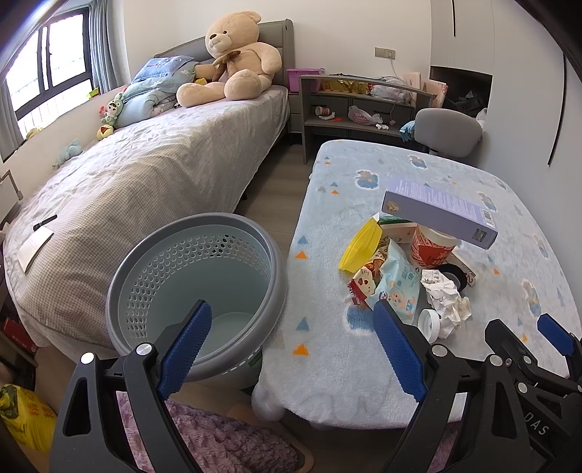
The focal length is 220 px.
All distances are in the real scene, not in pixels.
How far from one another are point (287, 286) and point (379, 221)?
0.494 ft

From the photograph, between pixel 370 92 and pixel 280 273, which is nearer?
pixel 280 273

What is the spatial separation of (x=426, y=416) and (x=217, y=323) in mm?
491

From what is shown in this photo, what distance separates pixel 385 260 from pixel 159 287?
373 mm

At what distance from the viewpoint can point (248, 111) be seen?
916mm

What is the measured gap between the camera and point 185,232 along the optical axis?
0.36 metres

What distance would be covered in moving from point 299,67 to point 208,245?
6.259ft

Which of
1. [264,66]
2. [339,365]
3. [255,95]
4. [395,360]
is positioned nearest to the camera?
[395,360]

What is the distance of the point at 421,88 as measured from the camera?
3.468ft

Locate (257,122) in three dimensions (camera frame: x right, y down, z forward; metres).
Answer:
(-0.179, -0.650, 1.015)

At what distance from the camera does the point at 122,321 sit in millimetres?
234

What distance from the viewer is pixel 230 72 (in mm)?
1154

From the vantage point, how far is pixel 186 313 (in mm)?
422

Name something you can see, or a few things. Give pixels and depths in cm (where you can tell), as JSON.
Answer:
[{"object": "large tan teddy bear", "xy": [233, 58]}, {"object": "grey perforated plastic waste bin", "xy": [146, 269], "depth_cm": 32.4}, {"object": "pale blue fleece blanket", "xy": [418, 171], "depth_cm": 48.9}, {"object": "grey checked cover", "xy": [138, 182], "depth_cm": 44.8}]

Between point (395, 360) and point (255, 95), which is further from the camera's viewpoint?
point (255, 95)

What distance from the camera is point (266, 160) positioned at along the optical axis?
150.0 cm

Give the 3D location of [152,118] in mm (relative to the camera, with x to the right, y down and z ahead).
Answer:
(-960, -892, 1118)

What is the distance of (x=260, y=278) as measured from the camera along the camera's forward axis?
14.75 inches
